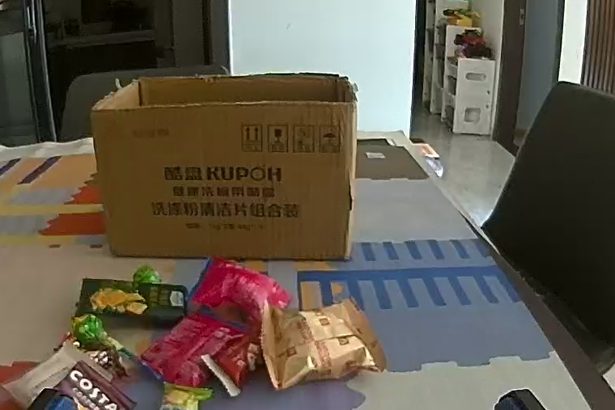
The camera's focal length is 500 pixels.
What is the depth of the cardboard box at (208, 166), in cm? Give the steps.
True size: about 22.6 cm
Endpoints: (98, 166), (354, 166)
Size in the image = 354 - 98 = 256 px
Distance from the camera = focal length * true size / size in the image = 500 * 22.6 / 256 = 44.1 cm
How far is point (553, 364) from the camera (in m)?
0.32
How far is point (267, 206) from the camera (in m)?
0.44
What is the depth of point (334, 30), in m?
1.48
